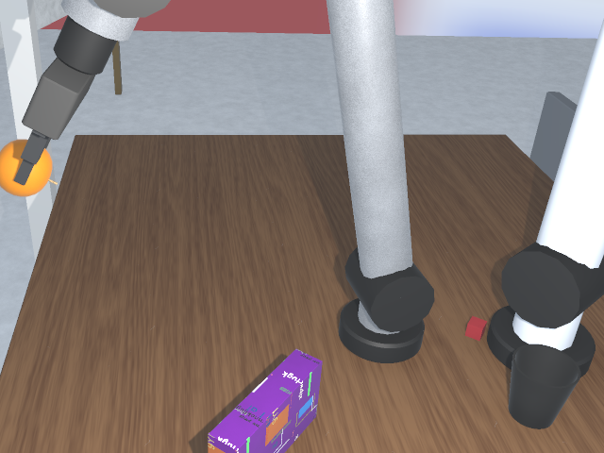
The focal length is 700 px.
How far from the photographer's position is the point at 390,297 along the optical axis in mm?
933

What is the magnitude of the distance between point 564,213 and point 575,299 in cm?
11.0

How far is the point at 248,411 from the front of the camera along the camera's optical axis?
0.76m

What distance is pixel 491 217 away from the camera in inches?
54.43

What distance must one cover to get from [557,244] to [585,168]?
0.11m

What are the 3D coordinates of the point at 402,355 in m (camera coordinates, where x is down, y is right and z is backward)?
(0.180, 0.140, -0.980)

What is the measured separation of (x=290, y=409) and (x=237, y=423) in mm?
80

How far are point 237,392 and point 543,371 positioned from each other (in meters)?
0.40

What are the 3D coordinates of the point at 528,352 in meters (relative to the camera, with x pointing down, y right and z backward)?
(0.163, 0.292, -0.919)

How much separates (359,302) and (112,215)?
515 mm

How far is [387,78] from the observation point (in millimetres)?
786

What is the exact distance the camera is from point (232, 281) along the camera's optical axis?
1.13m

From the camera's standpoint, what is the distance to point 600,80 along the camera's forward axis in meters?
0.81

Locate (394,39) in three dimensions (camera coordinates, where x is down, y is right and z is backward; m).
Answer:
(-0.208, 0.103, -0.782)

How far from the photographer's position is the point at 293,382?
2.637 feet

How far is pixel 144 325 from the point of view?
3.339 feet

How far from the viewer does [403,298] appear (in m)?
0.94

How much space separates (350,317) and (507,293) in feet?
0.72
